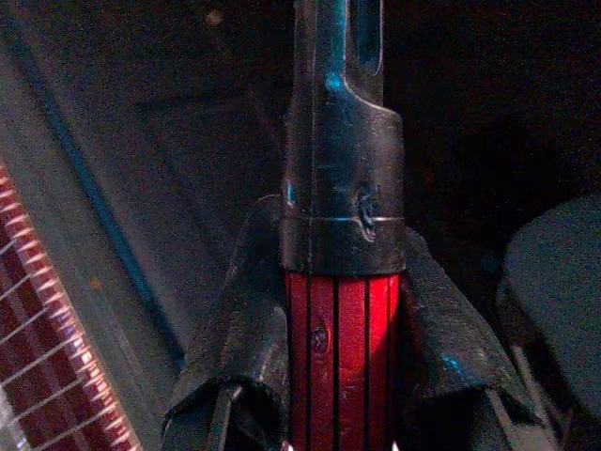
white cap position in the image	not found
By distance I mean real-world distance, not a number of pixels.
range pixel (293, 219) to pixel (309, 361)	0.9 in
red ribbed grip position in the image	(340, 357)
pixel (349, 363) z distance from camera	2.4 in
